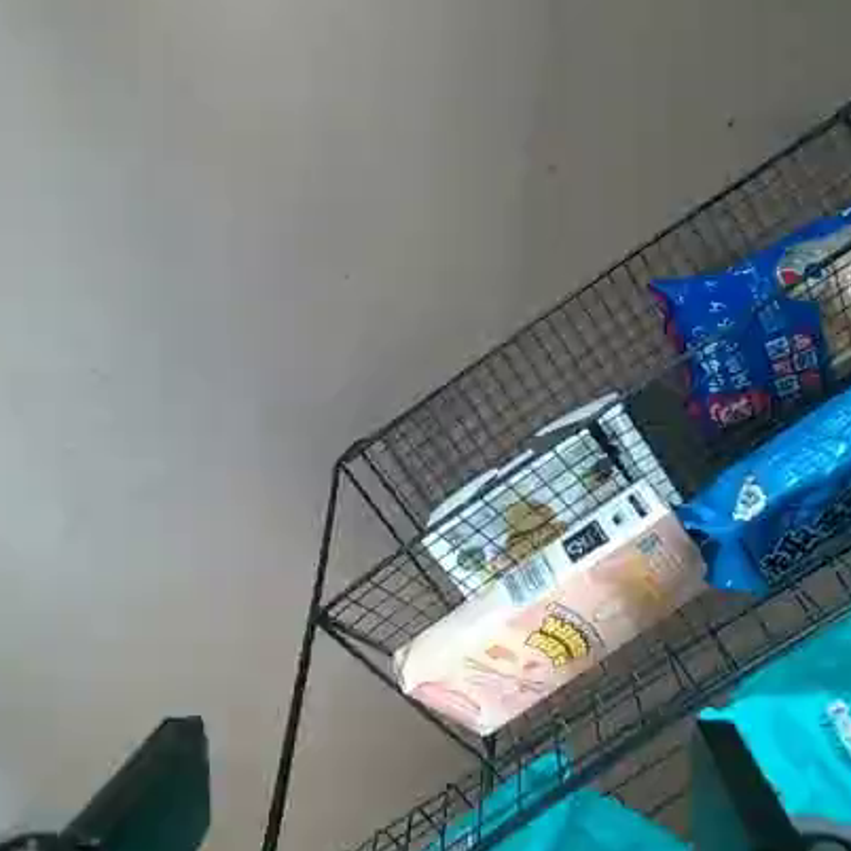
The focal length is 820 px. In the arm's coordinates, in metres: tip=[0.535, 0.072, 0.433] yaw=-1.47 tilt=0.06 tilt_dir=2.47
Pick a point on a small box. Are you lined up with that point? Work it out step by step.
Small box: pixel (621, 568)
Where the gripper would land: (516, 420)
Offset right in the image ≈ 0.054 m
Offset up in the image ≈ -0.044 m
Image right, in the arm's axes = (cos(yaw), sin(yaw)) = (cos(-1.47), sin(-1.47)) = (0.101, -0.995)
Image up, in the arm's axes = (-sin(yaw), cos(yaw)) = (0.995, 0.101)
Move = offset right × image right + offset up × image up = 0.054 × (0.101, -0.995) + (-0.044) × (0.995, 0.101) = (-0.038, -0.058) m
Target = tip + move = (0.535, 0.072) + (-0.038, -0.058) = (0.497, 0.014) m
Distance to move = √((-0.038)² + (-0.058)²) = 0.069 m
Lined up (within 0.02 m)? 0.069 ≥ 0.02, so no
